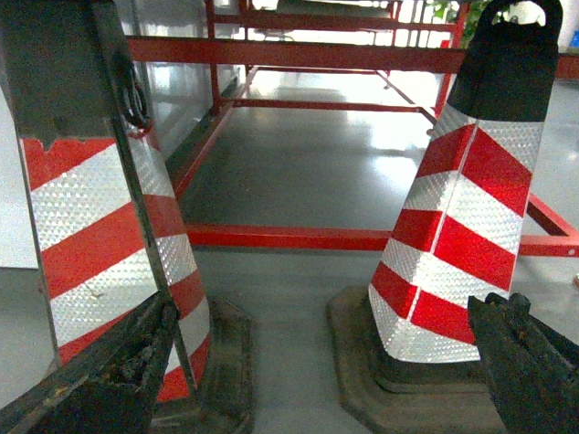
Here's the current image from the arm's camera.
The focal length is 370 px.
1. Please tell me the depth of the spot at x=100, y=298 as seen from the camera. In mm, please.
463 mm
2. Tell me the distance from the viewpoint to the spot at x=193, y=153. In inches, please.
53.5 in
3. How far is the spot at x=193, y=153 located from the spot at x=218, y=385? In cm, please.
92.3 cm
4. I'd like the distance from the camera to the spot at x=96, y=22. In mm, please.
363 mm
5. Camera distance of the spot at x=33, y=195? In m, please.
0.416 m
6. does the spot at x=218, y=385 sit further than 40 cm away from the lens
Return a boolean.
true
